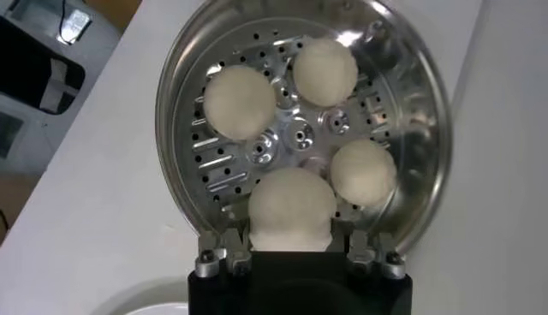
Determine whether pixel 173,93 is positioned farther from the camera than pixel 276,49. Write 1 for yes and 0 for no. Answer: 0
What depth does the camera see pixel 370,115 at in mm? Answer: 363 millimetres.
camera to pixel 283,108 distance pls
In mm, please. Answer: 329 millimetres.
So how far away from us is the basket floor seen at 300,135 in this picture in mm? Answer: 332 millimetres.
Please report the distance between the lens and pixel 505,40. In mm, please. Answer: 602 millimetres.
Q: distance between the basket floor seen at 300,135 and pixel 276,49 in mm? Answer: 105 millimetres.
Need depth of pixel 443,177 from the camera. In mm, please. Answer: 296 millimetres.
